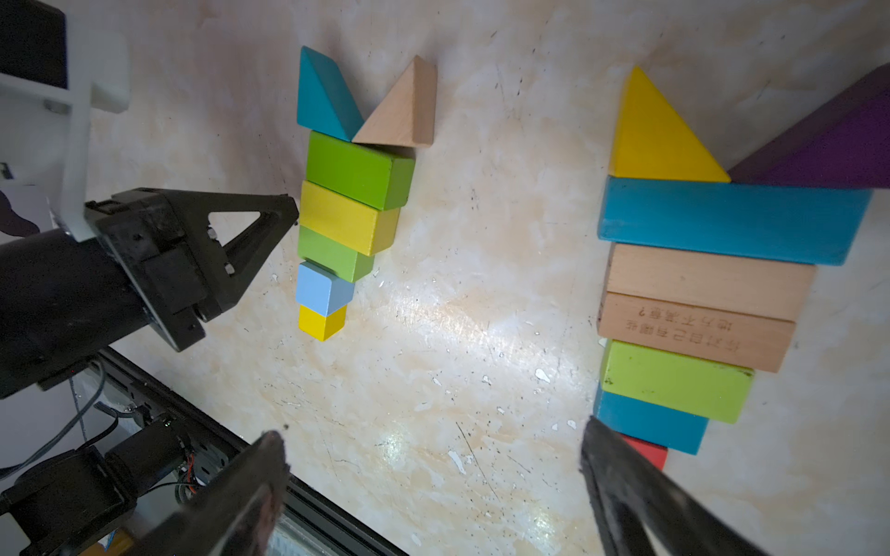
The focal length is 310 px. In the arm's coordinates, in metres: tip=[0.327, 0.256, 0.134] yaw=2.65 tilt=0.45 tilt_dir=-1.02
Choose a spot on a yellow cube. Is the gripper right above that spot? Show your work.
Yellow cube: pixel (359, 226)
Spot straight below the gripper: (509, 310)
Offset right in the picture ≈ -0.091 m
Offset up in the picture ≈ 0.049 m
Picture right, in the arm's axes = (cos(yaw), sin(yaw)) = (cos(2.65), sin(2.65)) = (-0.882, 0.472)
Picture up, in the arm's axes = (-sin(yaw), cos(yaw)) = (-0.472, -0.882)
Move = offset right × picture right + offset up × picture up = -0.091 × (-0.882, 0.472) + 0.049 × (-0.472, -0.882) = (0.057, -0.086) m
Goal = tip + move = (0.327, 0.256) + (0.057, -0.086) = (0.384, 0.170) m
Length of the move = √(0.057² + (-0.086)²) = 0.103 m
Lined up (within 0.02 m)? 0.103 ≥ 0.02, so no
